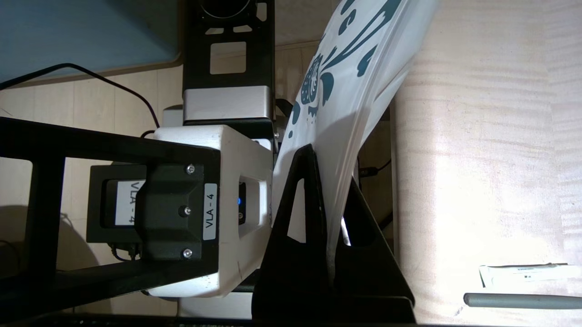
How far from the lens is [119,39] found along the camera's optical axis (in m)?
1.029

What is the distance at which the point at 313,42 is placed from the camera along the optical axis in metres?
1.139

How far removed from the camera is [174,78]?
1218 mm

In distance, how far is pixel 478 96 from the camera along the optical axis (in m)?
0.282

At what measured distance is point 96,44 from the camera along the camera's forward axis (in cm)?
105.7

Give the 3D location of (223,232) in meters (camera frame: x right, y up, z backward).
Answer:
(-0.052, -0.053, -0.226)

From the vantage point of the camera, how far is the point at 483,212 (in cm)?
27.1

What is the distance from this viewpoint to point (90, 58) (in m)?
1.158

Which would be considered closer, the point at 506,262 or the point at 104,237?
the point at 506,262

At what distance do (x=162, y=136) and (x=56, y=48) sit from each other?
3.914ft

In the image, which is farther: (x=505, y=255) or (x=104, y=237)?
(x=104, y=237)

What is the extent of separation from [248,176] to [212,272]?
0.405 feet

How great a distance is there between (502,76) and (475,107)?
0.040m

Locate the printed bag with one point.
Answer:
(346, 90)

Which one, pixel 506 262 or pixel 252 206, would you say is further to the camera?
pixel 252 206

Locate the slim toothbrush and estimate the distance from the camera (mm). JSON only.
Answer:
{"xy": [523, 300], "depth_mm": 252}

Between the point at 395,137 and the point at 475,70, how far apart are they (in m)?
0.098

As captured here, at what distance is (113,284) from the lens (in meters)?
0.159

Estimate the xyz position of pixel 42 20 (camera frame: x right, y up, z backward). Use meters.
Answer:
(-0.761, 0.439, -0.902)
